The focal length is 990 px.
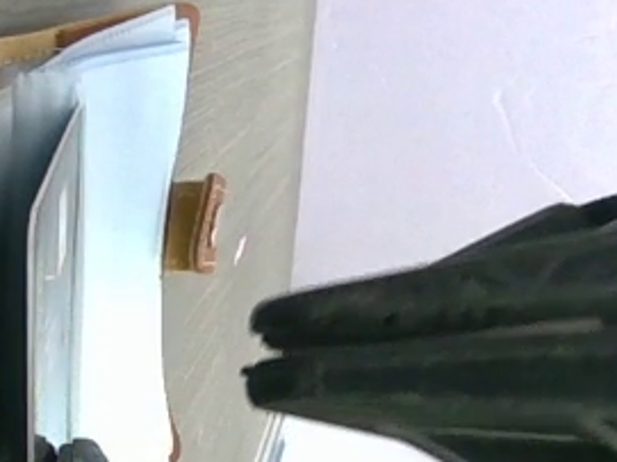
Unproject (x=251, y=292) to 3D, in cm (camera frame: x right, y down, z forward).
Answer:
(-2.8, 2.9, 48.0)

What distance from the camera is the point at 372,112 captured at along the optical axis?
0.713m

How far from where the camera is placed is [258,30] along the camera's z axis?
41.3 cm

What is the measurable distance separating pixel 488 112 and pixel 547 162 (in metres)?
0.051

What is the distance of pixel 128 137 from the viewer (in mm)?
169

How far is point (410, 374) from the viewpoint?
0.120m

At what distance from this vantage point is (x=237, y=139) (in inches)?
15.19

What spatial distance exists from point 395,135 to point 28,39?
583mm

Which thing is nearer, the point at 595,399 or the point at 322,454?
the point at 595,399

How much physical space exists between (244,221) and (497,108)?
322 millimetres

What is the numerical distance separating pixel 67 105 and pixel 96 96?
1.4 cm

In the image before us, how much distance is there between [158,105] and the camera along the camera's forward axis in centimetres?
17.8

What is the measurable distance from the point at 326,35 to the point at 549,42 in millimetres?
138

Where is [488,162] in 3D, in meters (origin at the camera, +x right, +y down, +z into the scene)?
(0.114, -0.044, 0.717)

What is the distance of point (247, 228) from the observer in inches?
17.56

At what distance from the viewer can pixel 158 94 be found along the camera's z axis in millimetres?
177

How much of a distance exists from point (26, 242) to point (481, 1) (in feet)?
2.001

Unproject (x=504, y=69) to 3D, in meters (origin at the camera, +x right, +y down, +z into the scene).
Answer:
(0.120, -0.102, 0.701)

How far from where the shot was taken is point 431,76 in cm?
70.5
